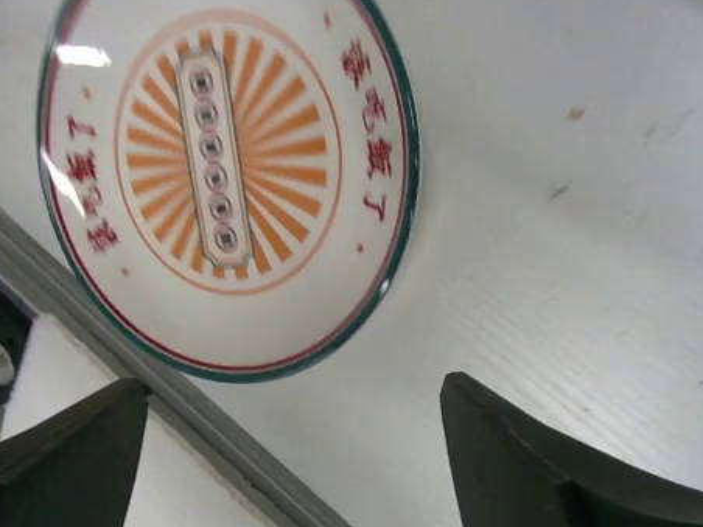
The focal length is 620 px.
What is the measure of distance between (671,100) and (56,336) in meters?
0.33

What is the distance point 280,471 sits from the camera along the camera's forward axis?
30.7 cm

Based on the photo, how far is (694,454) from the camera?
22.4cm

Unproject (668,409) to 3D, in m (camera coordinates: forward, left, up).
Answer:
(0.225, -0.114, -0.053)

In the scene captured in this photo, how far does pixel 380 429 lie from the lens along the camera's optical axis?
0.912 ft

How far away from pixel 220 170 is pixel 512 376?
6.23 inches

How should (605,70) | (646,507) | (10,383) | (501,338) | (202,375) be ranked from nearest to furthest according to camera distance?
1. (646,507)
2. (605,70)
3. (501,338)
4. (202,375)
5. (10,383)

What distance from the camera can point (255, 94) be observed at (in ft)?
0.89

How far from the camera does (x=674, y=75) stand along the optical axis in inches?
8.31

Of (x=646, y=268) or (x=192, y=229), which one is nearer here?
(x=646, y=268)

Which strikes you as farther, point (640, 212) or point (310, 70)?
point (310, 70)

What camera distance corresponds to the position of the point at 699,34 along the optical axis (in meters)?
0.21

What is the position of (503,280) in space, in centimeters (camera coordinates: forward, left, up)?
(24.4, -5.9, -0.7)

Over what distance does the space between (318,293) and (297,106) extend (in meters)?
0.08

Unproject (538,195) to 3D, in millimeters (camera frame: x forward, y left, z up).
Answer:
(234, -69, 25)

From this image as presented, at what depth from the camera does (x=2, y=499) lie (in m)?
0.08

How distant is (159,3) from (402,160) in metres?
0.14

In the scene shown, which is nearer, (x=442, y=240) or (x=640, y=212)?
(x=640, y=212)

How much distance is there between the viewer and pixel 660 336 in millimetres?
222

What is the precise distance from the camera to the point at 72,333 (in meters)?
0.35

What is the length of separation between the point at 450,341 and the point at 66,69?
227 millimetres

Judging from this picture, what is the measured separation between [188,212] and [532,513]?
24.2 cm

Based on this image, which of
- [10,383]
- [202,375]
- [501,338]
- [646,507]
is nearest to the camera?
[646,507]
